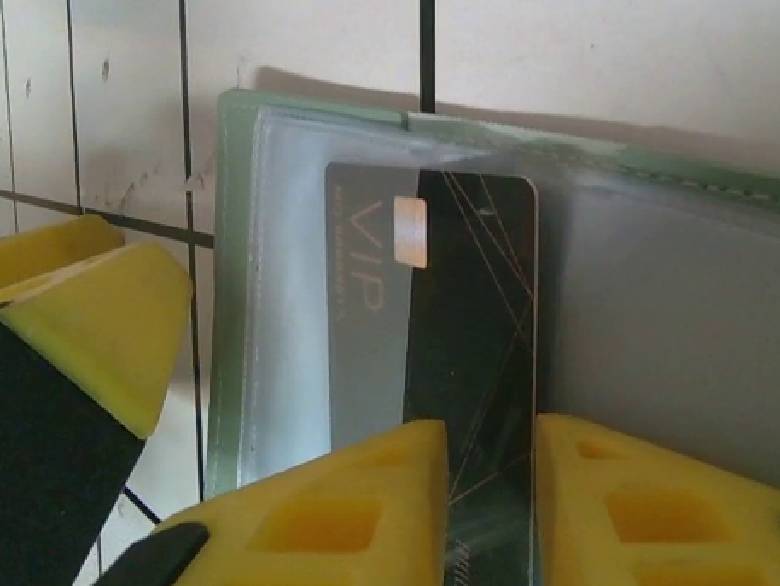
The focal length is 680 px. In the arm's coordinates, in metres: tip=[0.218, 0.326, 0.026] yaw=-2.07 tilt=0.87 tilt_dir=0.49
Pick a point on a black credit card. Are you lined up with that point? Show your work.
Black credit card: pixel (480, 301)
Where the gripper would land if lowered straight down: (529, 437)
Gap right in the image ≈ -0.008 m
Gap up in the image ≈ 0.019 m
Image right, in the arm's axes = (cos(yaw), sin(yaw)) = (cos(-2.07), sin(-2.07)) = (-0.479, -0.878)
Image up, in the arm's axes = (-sin(yaw), cos(yaw)) = (0.878, -0.479)
Move = gap right × image right + gap up × image up = -0.008 × (-0.479, -0.878) + 0.019 × (0.878, -0.479) = (0.021, -0.002) m
Goal = tip + move = (0.218, 0.326) + (0.021, -0.002) = (0.239, 0.324) m
Length of the move = √(0.021² + (-0.002)²) = 0.021 m
Lined up (within 0.02 m)? 0.021 ≥ 0.02, so no
